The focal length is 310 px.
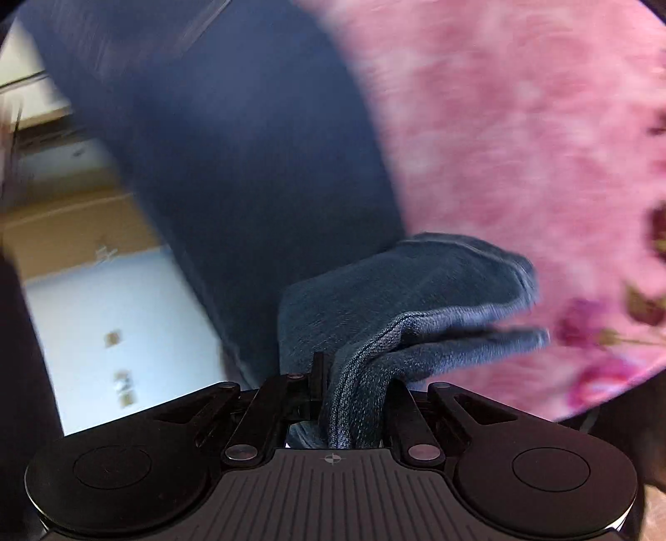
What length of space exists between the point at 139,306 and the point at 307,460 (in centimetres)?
137.2

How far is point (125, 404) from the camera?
0.956 metres

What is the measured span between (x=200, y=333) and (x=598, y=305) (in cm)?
134.8

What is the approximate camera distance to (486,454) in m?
0.052

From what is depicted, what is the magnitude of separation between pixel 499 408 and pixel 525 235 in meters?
0.242

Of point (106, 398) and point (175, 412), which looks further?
point (106, 398)

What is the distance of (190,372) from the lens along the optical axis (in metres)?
1.161

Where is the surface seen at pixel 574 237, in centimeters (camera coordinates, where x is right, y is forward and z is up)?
(21.8, 22.0, 4.6)

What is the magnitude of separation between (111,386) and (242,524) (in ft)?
4.358

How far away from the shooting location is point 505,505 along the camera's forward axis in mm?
38

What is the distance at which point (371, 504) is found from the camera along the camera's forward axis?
4.3 cm

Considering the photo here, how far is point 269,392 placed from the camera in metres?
0.085

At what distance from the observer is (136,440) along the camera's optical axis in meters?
0.052

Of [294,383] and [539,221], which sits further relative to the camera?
[539,221]

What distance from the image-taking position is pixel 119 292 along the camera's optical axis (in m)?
1.101

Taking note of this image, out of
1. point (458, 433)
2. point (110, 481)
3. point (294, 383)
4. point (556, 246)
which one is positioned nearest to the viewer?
point (110, 481)

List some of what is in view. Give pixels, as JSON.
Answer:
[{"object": "cardboard box", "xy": [83, 225]}, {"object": "pink rose-patterned blanket", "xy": [520, 125]}, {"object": "jeans", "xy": [228, 146]}, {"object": "folded leg hems", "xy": [416, 300]}]

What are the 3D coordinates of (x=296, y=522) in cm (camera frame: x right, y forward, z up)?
(-0.7, 3.9, -3.8)
